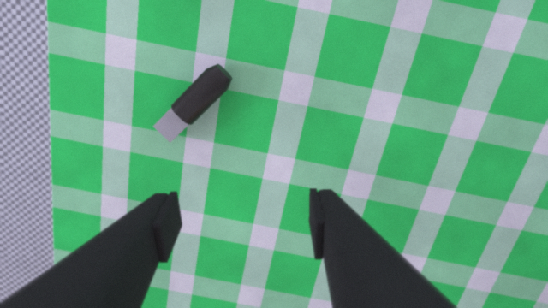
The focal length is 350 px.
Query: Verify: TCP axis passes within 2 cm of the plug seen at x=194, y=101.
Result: No.
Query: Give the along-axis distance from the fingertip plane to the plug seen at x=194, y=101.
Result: About 0.104 m, forward only.
